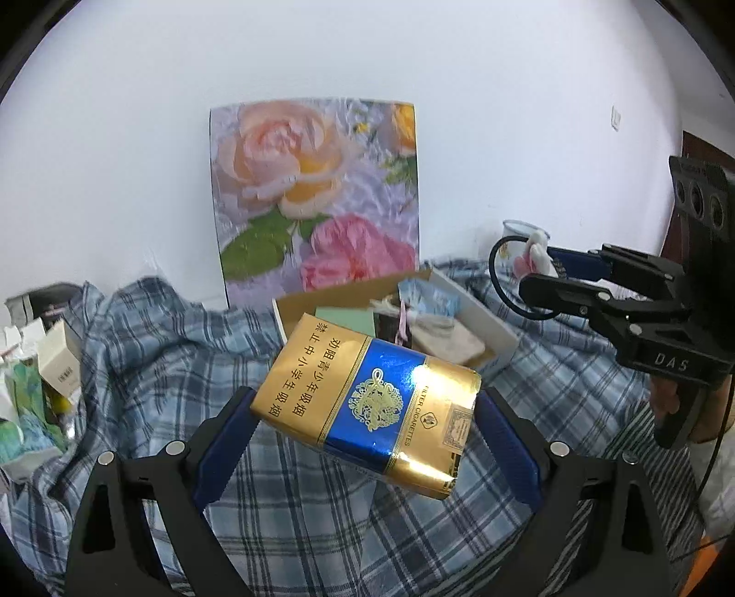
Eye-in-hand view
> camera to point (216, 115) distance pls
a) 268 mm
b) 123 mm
a)
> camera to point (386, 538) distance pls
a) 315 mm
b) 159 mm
b)
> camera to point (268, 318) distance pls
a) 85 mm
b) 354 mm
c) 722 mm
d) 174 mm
b)
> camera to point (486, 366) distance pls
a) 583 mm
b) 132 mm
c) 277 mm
c)
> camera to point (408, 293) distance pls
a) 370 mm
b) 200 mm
a)
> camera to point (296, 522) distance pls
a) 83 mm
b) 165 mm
b)
